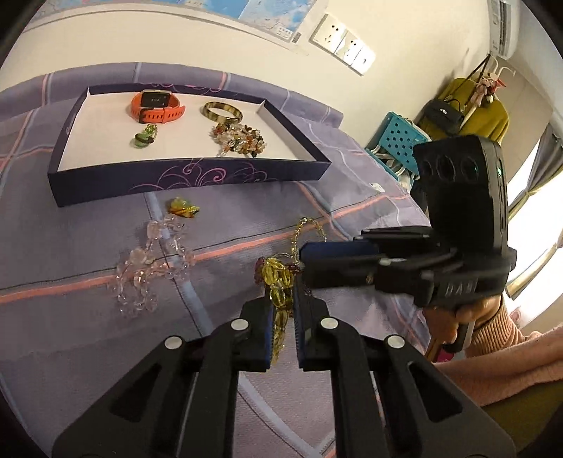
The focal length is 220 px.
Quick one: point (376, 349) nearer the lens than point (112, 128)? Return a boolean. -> True
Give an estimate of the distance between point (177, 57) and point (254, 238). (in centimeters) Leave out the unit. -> 35
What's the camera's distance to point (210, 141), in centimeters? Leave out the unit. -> 23
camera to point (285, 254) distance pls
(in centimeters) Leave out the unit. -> 18
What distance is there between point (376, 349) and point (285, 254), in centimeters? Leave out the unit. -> 12
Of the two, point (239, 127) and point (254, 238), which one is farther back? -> point (239, 127)
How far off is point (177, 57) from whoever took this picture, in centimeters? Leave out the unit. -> 25
